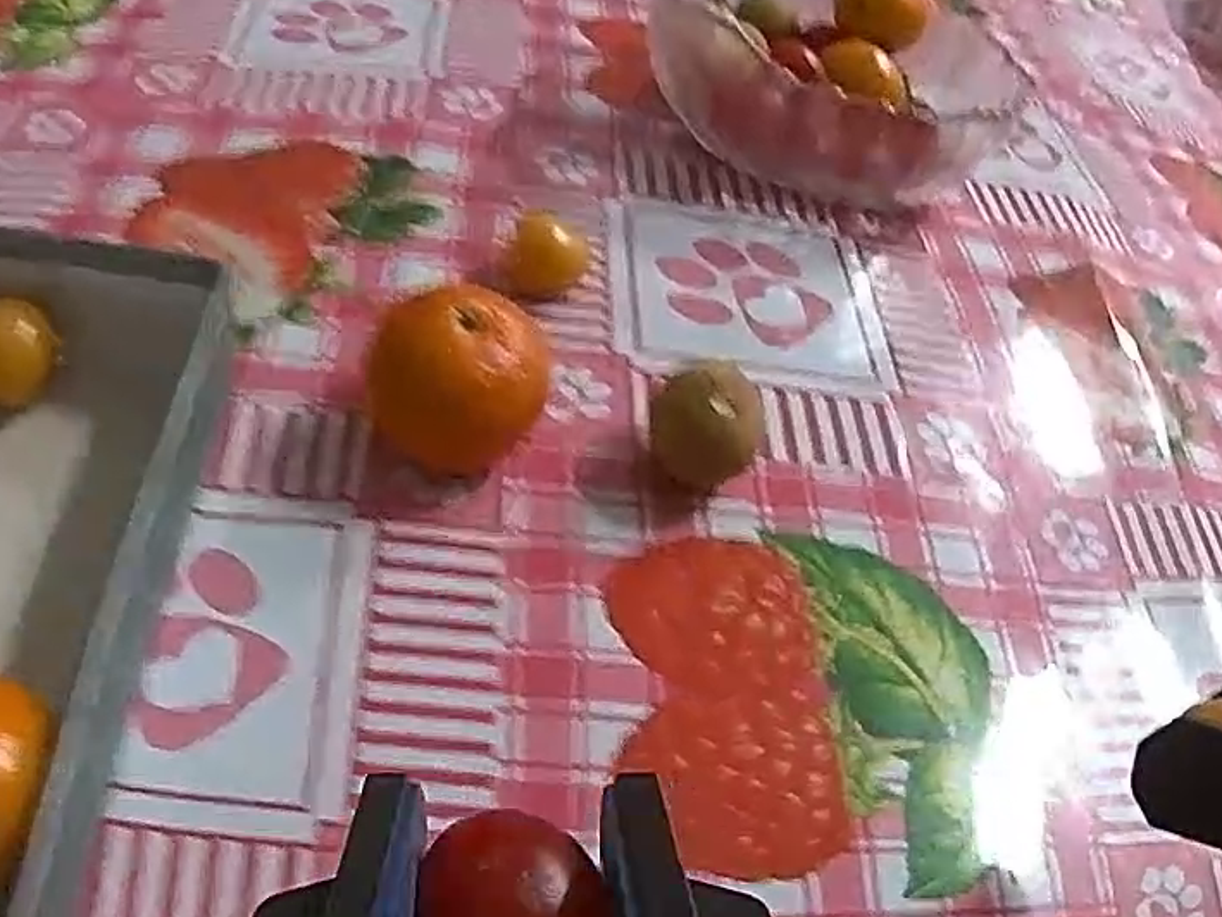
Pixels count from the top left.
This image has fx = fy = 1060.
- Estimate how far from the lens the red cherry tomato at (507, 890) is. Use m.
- It's 0.106m away.
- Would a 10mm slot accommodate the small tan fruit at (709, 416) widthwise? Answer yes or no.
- No.
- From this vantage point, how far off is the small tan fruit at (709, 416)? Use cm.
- Close to 21.7cm.
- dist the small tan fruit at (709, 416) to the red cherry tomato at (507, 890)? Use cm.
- Roughly 13.3cm in a straight line.
